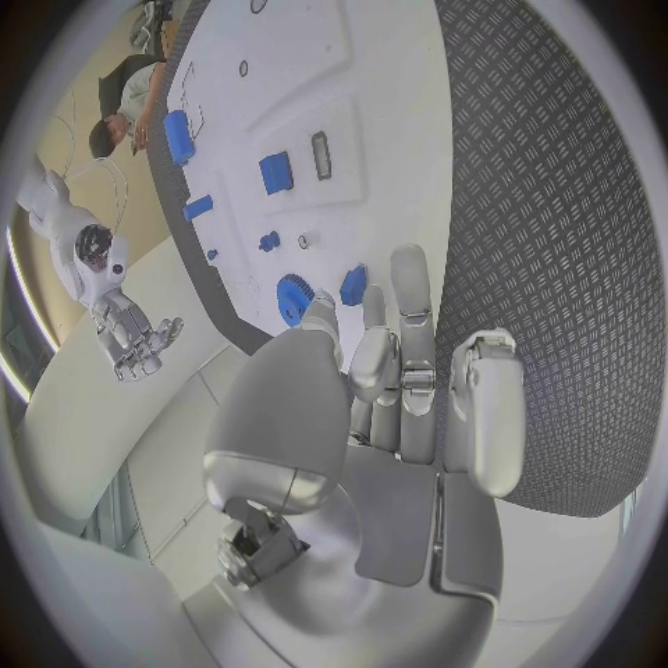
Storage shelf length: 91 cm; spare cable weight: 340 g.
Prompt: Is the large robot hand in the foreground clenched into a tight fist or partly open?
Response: The hand is partly open, with some of its fingers extended.

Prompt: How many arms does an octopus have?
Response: An octopus has eight arms.

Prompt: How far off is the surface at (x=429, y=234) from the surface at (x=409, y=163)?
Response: That's roughly 3.2 centimetres.

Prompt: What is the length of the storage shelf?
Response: The storage shelf is 91 cm long.

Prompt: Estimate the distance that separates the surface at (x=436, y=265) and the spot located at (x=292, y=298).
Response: ~13.3 centimetres

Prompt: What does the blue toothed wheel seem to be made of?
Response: It seems to be made of plastic.

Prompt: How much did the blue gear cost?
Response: The photo doesn't show what the blue gear cost, so I can't tell.

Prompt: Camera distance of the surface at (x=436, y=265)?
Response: Close to 9.8 centimetres.

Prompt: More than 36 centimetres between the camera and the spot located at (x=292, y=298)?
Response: Nope

